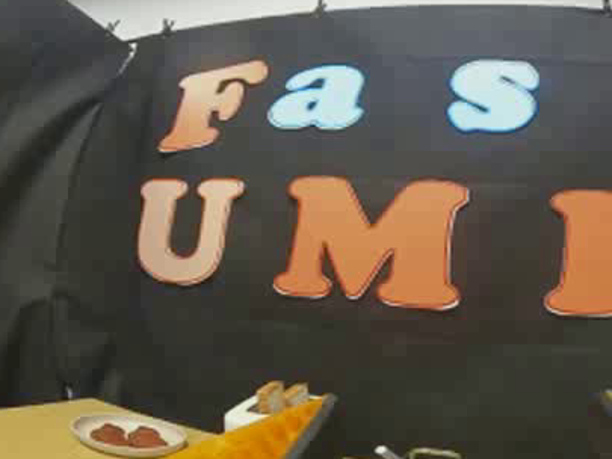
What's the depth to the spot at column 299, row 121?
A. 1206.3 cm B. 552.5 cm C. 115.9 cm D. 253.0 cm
C. 115.9 cm
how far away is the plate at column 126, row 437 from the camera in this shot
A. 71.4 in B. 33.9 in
B. 33.9 in
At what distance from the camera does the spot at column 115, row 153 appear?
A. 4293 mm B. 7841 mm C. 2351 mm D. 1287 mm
D. 1287 mm
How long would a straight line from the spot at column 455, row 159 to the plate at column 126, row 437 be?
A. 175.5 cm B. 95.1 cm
B. 95.1 cm
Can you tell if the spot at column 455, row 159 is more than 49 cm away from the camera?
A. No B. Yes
B. Yes
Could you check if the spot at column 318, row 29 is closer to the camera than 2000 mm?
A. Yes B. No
A. Yes
